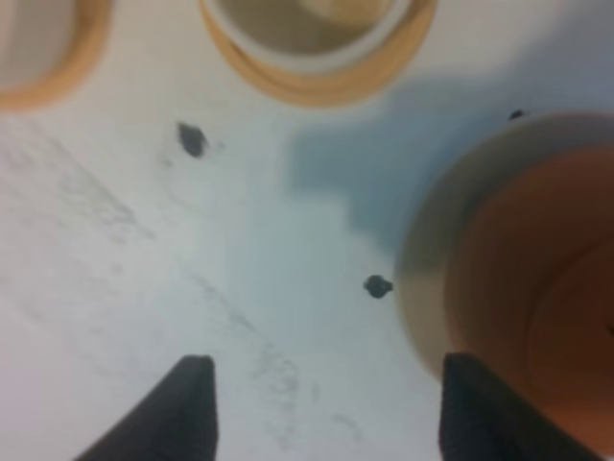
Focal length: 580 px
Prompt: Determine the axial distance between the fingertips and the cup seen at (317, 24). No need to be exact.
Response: 0.09 m.

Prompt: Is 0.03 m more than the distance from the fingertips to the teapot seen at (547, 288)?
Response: Nope.

